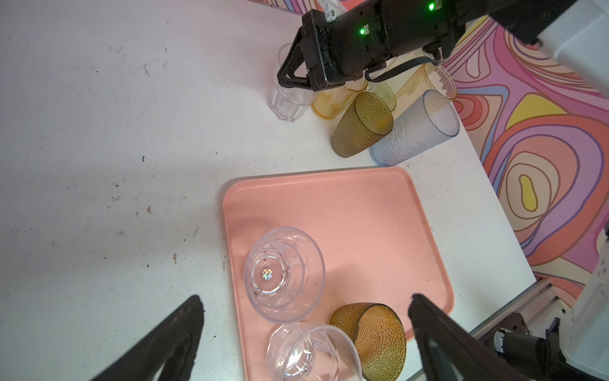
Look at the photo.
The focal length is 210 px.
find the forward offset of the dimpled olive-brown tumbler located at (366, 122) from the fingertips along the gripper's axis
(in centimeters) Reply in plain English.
In the pointing direction, the distance still to close between the jaws and the dimpled olive-brown tumbler located at (366, 122) is 29.8 cm.
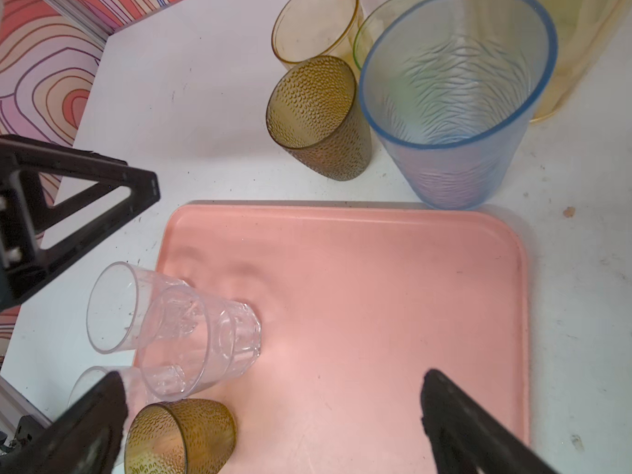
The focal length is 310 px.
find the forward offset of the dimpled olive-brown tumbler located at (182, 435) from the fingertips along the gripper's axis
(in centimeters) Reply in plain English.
In the pointing direction, the distance still to close between the jaws and the dimpled olive-brown tumbler located at (182, 435) is 8.3 cm.
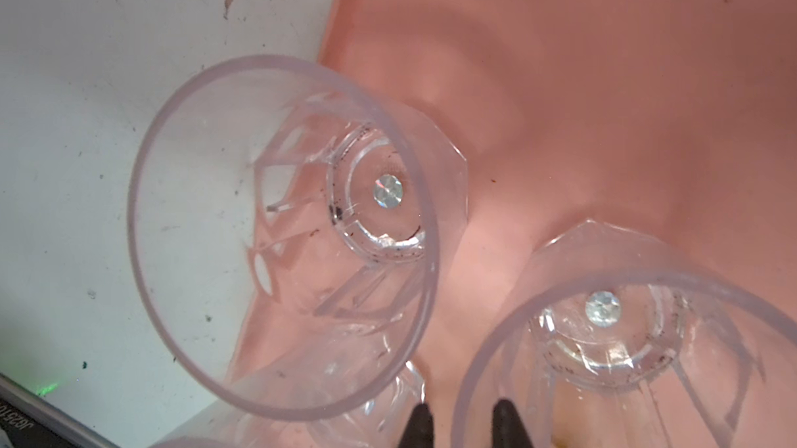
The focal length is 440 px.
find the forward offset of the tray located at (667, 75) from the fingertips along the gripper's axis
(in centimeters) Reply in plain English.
In the pointing direction, the distance still to close between the jaws and the tray located at (667, 75) is 10.4 cm.
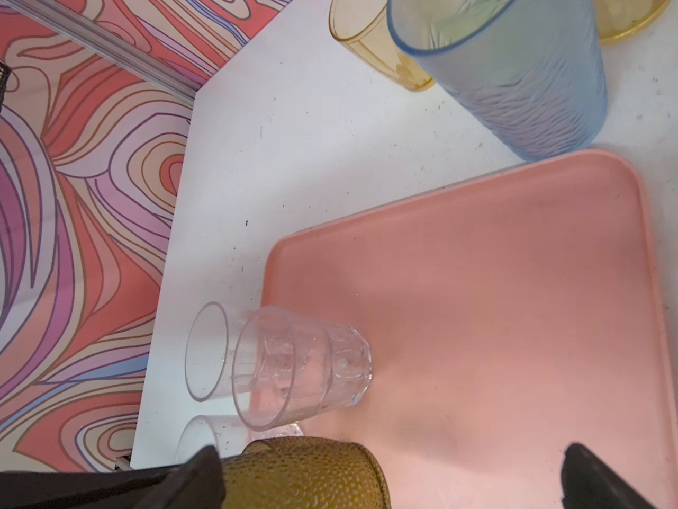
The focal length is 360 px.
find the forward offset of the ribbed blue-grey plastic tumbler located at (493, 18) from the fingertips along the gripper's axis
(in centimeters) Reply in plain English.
In the pointing direction, the distance still to close between the jaws and the ribbed blue-grey plastic tumbler located at (493, 18) is 9.5 cm.
